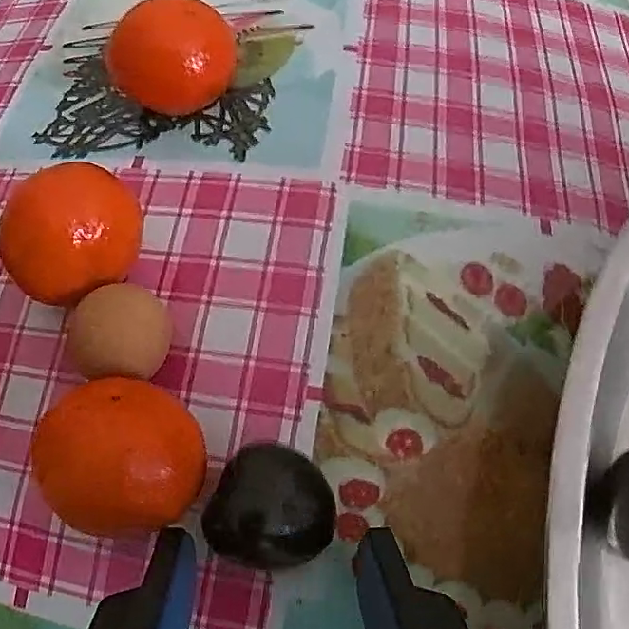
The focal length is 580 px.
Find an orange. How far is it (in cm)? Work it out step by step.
Location: (117, 456)
Endpoints: (88, 383), (151, 530)
Apparent span = sqrt((151 - 88)^2 + (530 - 383)^2) = 160 px
True span: about 3.3 cm
Depth = focal length * true span / apparent span = 580 * 3.3 / 160 = 12.0 cm
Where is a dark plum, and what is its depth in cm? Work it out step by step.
Location: (270, 512)
Endpoints: (218, 483), (331, 539)
Apparent span = sqrt((331 - 218)^2 + (539 - 483)^2) = 126 px
True span: about 2.6 cm
Depth = focal length * true span / apparent span = 580 * 2.6 / 126 = 12.0 cm
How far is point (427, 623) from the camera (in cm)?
8.3
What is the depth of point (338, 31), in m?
0.18
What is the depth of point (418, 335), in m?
0.14
